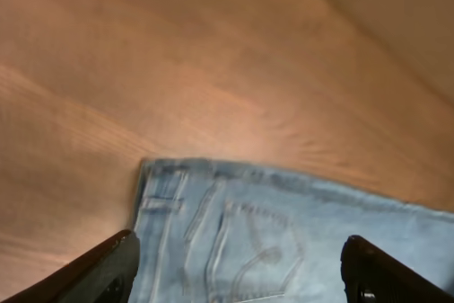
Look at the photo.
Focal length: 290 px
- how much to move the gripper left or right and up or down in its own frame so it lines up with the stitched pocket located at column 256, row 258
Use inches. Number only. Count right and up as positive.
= [+0.8, -10.9]
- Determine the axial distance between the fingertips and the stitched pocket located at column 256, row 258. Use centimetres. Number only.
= 24.3
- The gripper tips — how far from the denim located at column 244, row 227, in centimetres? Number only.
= 34.9
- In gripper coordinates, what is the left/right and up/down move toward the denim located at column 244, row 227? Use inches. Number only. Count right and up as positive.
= [+0.1, -9.1]
